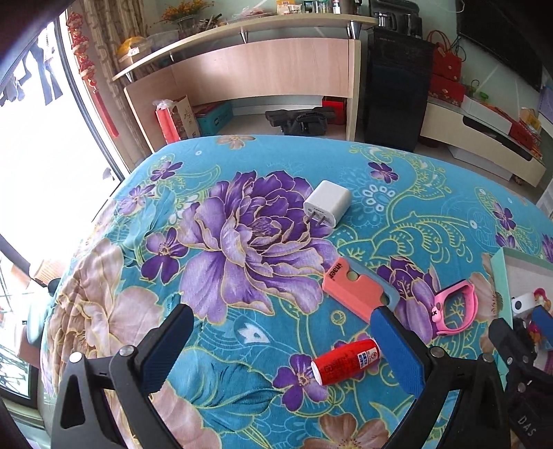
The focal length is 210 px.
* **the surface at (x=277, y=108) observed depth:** 135.2cm
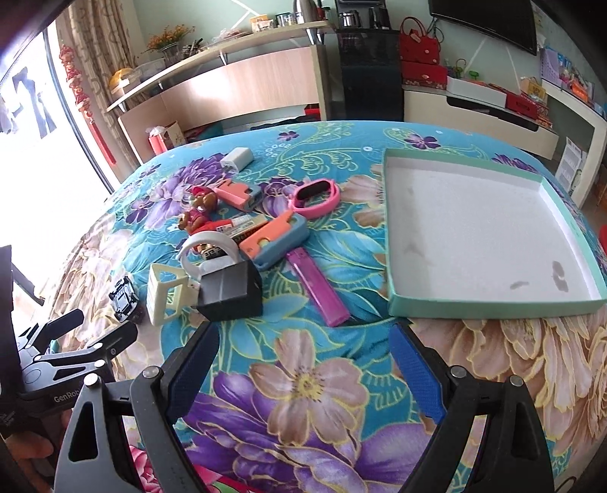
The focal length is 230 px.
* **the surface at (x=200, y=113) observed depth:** 132.2cm
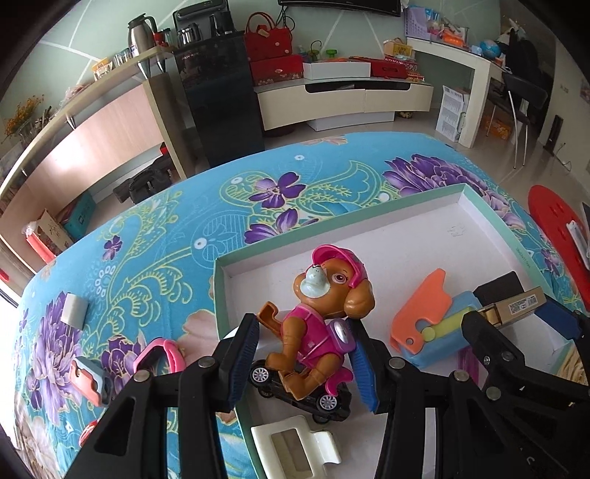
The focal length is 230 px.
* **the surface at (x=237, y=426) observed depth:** 13.0cm
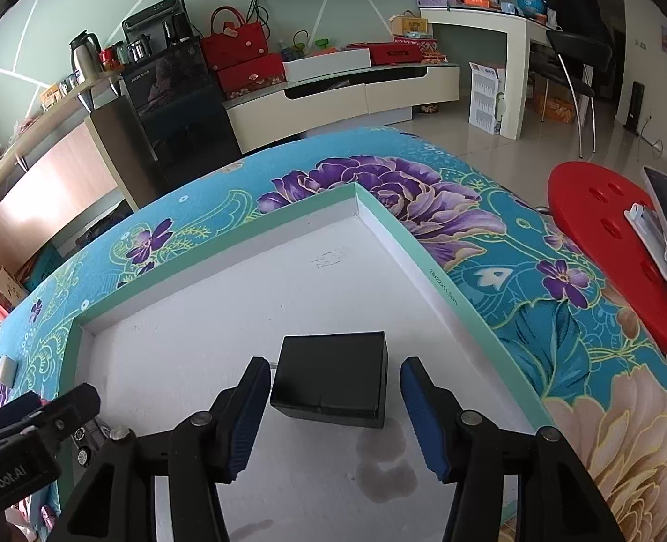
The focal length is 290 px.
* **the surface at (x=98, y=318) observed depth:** 19.6cm
